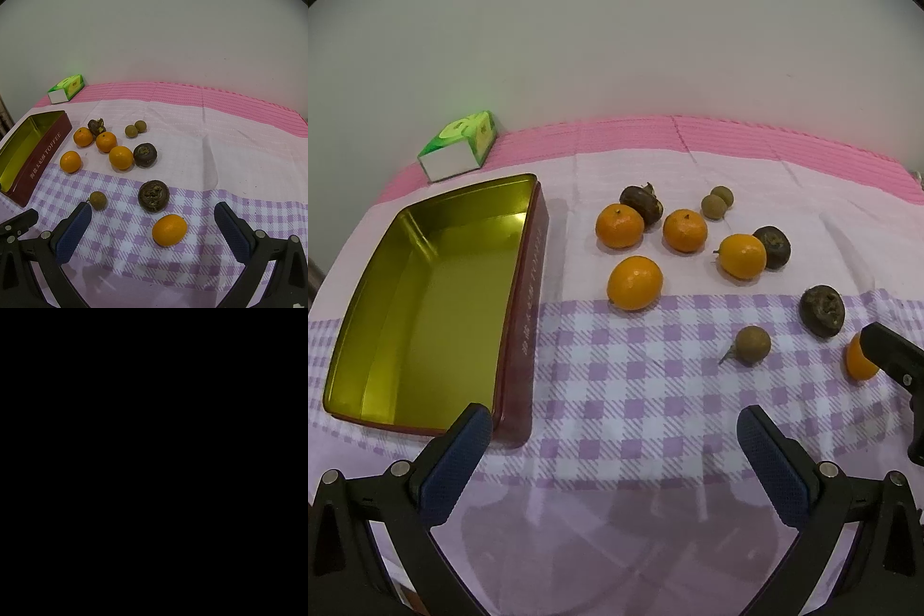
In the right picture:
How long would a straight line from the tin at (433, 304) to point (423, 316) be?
Just about 1.5 centimetres.

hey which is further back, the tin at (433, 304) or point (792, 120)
Point (792, 120) is further.

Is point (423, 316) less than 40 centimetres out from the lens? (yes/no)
Yes.

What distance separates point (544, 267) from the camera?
About 24.8 centimetres.

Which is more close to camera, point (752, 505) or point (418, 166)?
That would be point (752, 505).

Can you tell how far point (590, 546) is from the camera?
About 12.9 centimetres.

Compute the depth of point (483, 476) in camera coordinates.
Somewhere near 15.4 centimetres.

